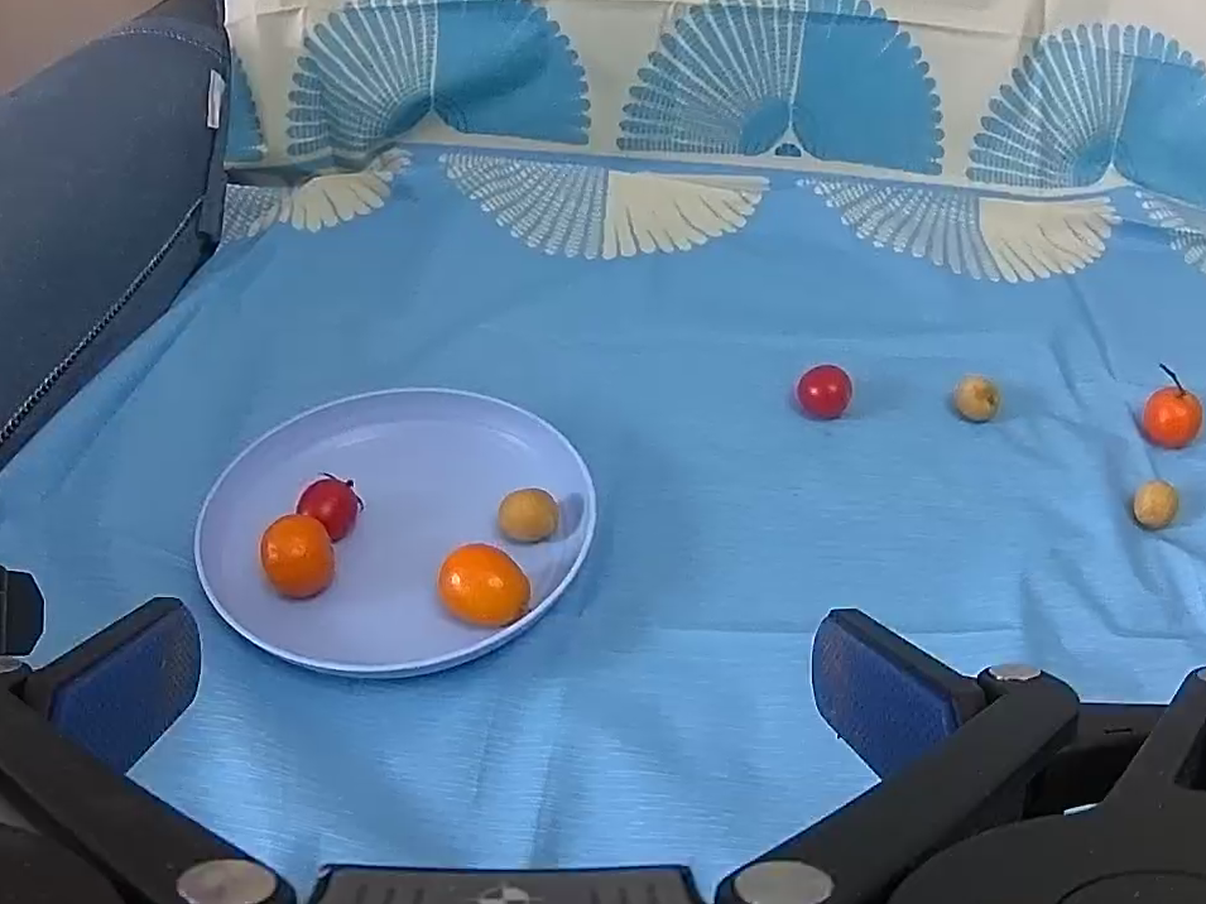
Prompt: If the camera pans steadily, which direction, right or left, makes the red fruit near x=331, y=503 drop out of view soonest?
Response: right

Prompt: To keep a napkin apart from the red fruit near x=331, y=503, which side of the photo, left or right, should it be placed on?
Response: right

